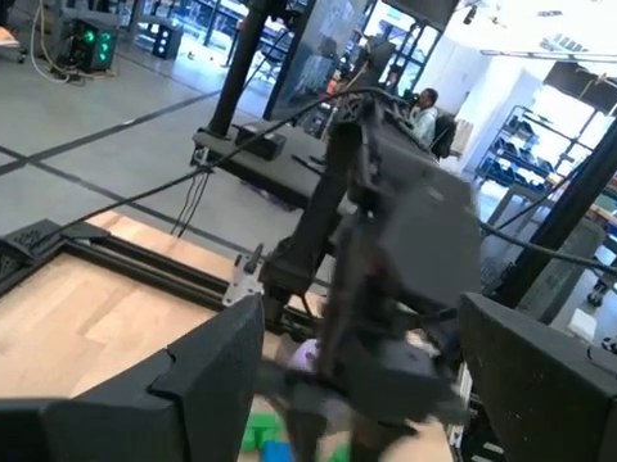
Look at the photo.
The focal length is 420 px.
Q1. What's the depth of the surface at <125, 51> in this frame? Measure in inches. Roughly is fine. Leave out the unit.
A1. 206

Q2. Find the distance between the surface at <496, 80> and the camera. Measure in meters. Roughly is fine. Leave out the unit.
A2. 4.82

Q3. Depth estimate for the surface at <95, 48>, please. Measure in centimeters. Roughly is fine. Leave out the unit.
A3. 405

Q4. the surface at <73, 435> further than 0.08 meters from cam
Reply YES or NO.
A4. NO

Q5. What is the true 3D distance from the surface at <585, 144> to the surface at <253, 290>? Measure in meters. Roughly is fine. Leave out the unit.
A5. 5.11

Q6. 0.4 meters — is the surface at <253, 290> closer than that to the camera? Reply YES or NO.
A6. NO

